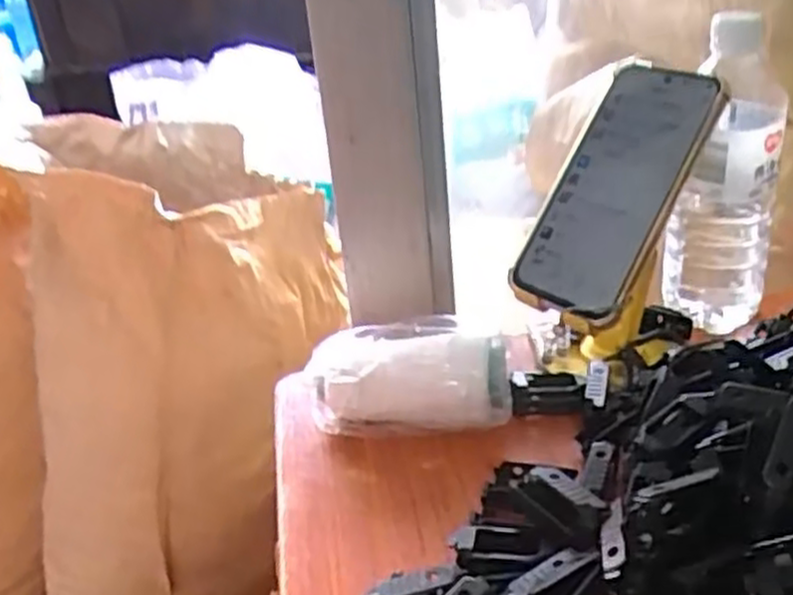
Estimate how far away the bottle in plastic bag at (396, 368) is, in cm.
48.0
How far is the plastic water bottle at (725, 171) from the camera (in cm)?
53.7
